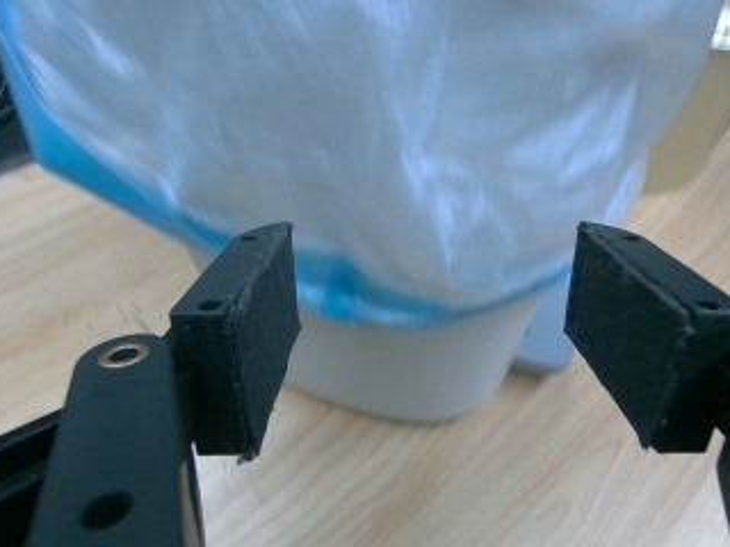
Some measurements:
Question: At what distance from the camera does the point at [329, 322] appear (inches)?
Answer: Roughly 8.8 in.

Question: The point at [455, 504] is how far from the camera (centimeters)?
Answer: Roughly 24.9 cm.

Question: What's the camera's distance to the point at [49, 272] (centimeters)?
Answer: Roughly 36.3 cm.

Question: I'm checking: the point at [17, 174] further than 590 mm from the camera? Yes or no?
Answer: No.

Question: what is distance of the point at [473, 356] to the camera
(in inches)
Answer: Roughly 8.9 in.

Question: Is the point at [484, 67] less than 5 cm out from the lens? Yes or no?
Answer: No.

